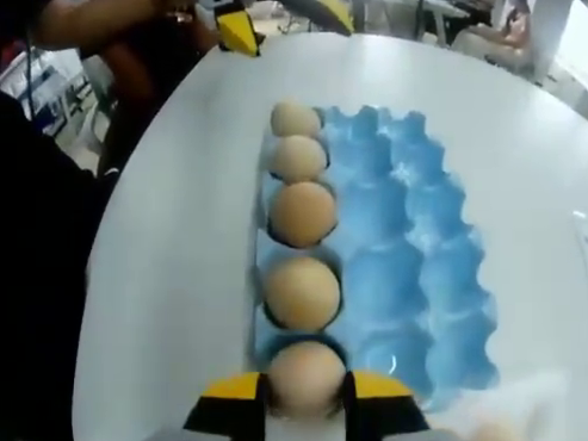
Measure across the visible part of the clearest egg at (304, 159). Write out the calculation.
Real span ≈ 3.5 cm
Edge pixels: (272, 159), (326, 159)
Apparent span = 326 - 272 = 54 px
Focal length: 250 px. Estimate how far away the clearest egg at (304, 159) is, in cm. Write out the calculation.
Distance = focal length · real span / apparent span = 250 · 3.5 / 54 = 16.2 cm
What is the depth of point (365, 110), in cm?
19.7
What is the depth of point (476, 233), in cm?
13.9
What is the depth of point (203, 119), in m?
0.255
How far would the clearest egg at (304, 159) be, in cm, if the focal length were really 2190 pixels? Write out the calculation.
Distance = focal length · real span / apparent span = 2190 · 3.5 / 54 = 141.9 cm
